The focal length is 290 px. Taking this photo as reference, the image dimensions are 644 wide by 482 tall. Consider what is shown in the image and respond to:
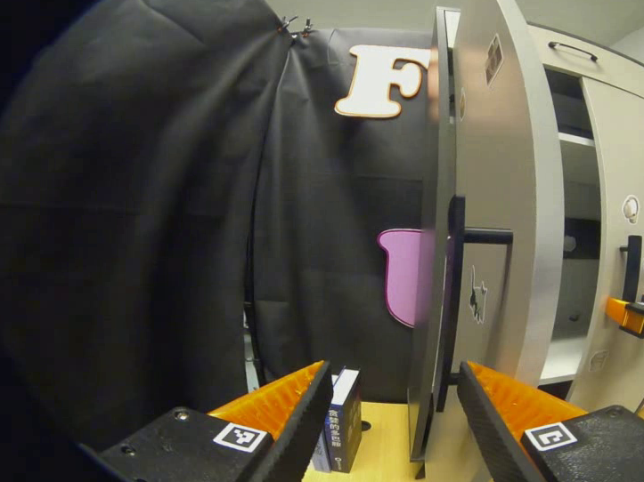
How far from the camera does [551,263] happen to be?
8.8cm

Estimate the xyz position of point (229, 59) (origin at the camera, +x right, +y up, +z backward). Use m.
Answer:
(-0.259, 0.478, -0.524)

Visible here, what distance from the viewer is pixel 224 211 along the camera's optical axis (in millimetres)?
657

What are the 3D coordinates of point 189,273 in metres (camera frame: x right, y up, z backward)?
(-0.301, -0.079, -0.585)

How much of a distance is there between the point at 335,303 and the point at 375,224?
241 millimetres

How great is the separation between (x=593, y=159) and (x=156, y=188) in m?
0.825

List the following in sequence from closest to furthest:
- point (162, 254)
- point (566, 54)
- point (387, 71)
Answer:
1. point (566, 54)
2. point (162, 254)
3. point (387, 71)

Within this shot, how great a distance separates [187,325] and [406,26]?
1.095m

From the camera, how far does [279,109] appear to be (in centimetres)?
70.3

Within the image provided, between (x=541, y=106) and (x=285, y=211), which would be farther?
(x=285, y=211)

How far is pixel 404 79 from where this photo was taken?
605 mm

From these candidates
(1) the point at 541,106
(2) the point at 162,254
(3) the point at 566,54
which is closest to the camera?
(1) the point at 541,106

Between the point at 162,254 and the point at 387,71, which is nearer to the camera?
the point at 162,254

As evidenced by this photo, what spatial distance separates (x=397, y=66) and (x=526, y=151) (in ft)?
2.342

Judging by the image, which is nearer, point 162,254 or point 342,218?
point 162,254

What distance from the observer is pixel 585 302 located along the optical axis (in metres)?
0.470

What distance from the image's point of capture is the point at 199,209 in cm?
59.0

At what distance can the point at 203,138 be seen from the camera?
0.550 metres

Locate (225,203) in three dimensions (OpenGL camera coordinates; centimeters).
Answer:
(-23.6, 10.0, -65.6)

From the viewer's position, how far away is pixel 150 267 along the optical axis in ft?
1.586

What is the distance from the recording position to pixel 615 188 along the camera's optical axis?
0.231 m

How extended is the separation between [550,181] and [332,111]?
2.243 feet

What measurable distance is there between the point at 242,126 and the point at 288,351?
670mm
